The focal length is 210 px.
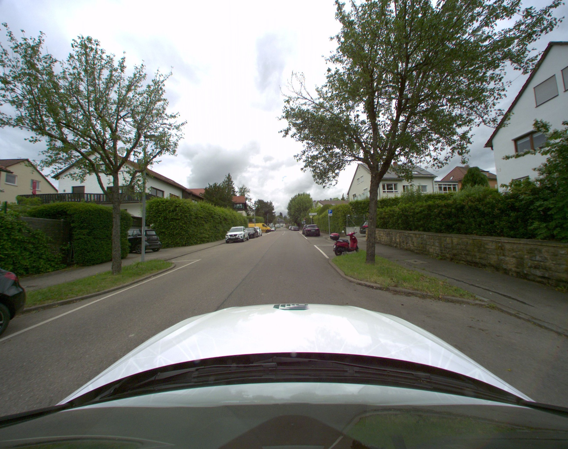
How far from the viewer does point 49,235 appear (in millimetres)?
8412

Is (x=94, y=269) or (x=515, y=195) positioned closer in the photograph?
(x=515, y=195)

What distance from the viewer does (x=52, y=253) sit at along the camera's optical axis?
8.46m

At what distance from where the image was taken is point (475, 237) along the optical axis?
6371 millimetres

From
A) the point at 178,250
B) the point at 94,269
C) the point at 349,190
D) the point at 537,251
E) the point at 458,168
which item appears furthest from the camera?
the point at 458,168

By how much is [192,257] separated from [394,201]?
20.3m

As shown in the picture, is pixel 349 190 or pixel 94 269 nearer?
pixel 94 269

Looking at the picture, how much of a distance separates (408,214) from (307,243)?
8117 mm

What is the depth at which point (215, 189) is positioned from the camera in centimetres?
5516

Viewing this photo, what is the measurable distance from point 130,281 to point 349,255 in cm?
788

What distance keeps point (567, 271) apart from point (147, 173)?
12797 millimetres

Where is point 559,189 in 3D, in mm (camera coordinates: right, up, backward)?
(5867, 726, -4590)

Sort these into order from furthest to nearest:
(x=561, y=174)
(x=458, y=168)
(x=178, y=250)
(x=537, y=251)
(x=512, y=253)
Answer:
1. (x=458, y=168)
2. (x=178, y=250)
3. (x=512, y=253)
4. (x=537, y=251)
5. (x=561, y=174)

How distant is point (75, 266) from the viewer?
8923 millimetres

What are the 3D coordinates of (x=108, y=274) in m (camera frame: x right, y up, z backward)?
(-6.09, -1.71, -7.22)

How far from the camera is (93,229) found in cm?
944

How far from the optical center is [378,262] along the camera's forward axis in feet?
23.7

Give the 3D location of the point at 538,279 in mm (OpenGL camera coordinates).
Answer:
(5629, -1241, -4775)

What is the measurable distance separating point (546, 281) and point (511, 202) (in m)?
2.00

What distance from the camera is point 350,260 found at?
8075mm

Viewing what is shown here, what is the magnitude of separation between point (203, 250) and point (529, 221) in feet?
49.4

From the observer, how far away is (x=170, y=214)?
703 inches

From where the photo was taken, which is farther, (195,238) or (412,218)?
(195,238)
